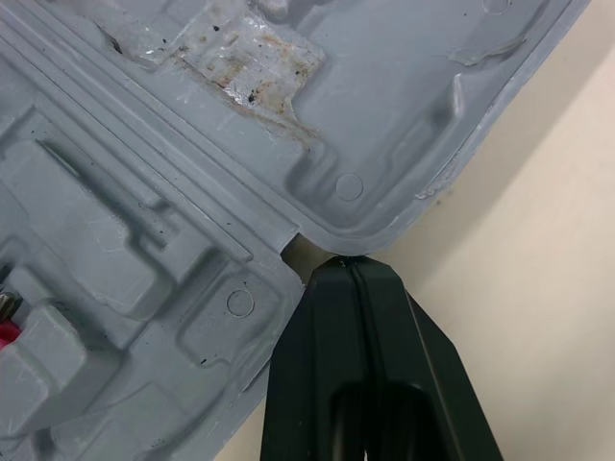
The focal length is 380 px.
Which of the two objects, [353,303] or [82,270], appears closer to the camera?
[353,303]

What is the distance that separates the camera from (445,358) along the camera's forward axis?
2.51 inches

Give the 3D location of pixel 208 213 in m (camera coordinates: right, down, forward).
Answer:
(-0.027, -0.005, 0.096)

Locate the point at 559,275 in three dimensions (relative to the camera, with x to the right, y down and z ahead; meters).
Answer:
(0.070, 0.012, 0.106)

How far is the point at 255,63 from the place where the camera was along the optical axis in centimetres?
11.1

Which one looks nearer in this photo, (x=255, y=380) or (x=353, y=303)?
(x=353, y=303)

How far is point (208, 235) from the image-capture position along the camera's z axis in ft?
0.320

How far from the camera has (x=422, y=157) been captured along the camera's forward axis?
0.310 ft

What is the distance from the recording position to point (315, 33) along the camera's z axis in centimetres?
11.3

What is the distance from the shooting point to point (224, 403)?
3.90 inches

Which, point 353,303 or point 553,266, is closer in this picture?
point 353,303

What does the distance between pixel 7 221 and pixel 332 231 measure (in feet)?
0.334

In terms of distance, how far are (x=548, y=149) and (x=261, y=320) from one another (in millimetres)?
97

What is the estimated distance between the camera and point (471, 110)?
91mm

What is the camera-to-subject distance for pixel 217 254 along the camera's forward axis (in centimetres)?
10.1

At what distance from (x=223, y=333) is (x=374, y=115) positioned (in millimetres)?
74

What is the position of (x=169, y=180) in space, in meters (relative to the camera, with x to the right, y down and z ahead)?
(-0.037, -0.014, 0.098)

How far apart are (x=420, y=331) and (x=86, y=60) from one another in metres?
0.116

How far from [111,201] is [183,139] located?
28 mm

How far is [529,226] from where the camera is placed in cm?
10.9

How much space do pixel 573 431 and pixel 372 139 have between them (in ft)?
0.307
